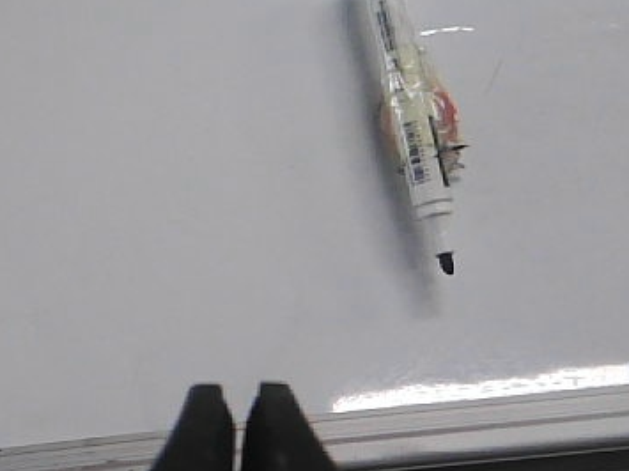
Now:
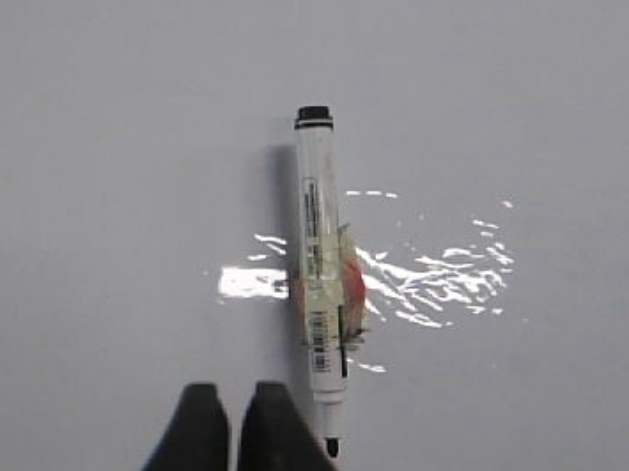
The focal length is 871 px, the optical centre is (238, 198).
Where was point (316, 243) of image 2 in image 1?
[395, 56]
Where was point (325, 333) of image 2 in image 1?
[419, 143]
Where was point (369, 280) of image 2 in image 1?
[460, 108]
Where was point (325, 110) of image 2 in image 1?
out of view
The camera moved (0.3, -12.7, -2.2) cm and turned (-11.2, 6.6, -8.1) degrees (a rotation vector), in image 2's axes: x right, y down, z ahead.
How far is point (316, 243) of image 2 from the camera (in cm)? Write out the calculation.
In image 1: (395, 56)
Lens distortion: small
With the camera's turn undone = (395, 56) rotated by (11.2, -6.6, 8.1) degrees = (330, -105)
Parallax in y = -105 - 243 = -348 px
Pixels from centre = -105 - 198 = -303 px
Depth = (focal length × move down - pixels from centre × move ahead) / parallax = (871 × (-12.7) - (-303) × (-2.2)) / (-348) = (-11061.7 - 666.6) / (-348) = -11728.3 / (-348) = 33.7 cm
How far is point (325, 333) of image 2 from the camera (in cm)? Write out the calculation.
In image 1: (419, 143)
Lens distortion: small
With the camera's turn undone = (419, 143) rotated by (11.2, -6.6, 8.1) degrees = (338, -10)
Parallax in y = -10 - 333 = -343 px
Pixels from centre = -10 - 198 = -208 px
Depth = (focal length × move down - pixels from centre × move ahead) / parallax = (871 × (-12.7) - (-208) × (-2.2)) / (-343) = (-11061.7 - 457.6) / (-343) = -11519.3 / (-343) = 33.6 cm
